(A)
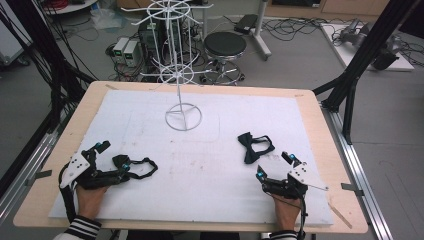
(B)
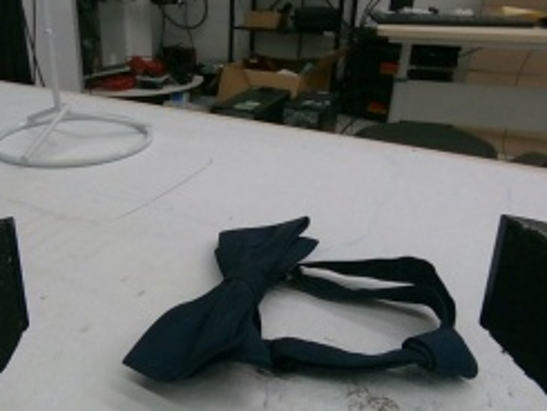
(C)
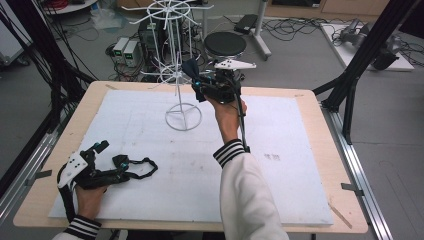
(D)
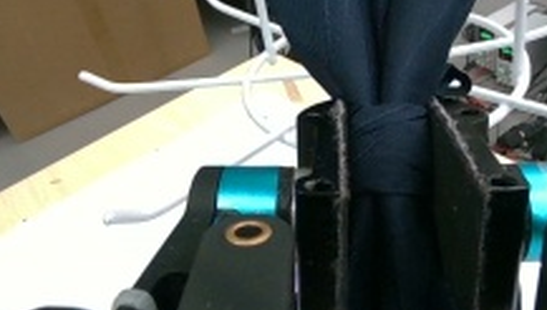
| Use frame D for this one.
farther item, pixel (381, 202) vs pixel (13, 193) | Pixel (13, 193). |
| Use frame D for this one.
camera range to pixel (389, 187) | 92 mm. |
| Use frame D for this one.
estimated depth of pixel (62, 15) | 1799 mm. |
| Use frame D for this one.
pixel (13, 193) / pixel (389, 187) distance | 546 mm. |
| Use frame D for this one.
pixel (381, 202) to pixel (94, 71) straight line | 1979 mm. |
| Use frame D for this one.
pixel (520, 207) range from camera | 70 mm. |
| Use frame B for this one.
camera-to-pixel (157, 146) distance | 407 mm. |
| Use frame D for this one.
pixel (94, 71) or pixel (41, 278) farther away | Pixel (94, 71). |
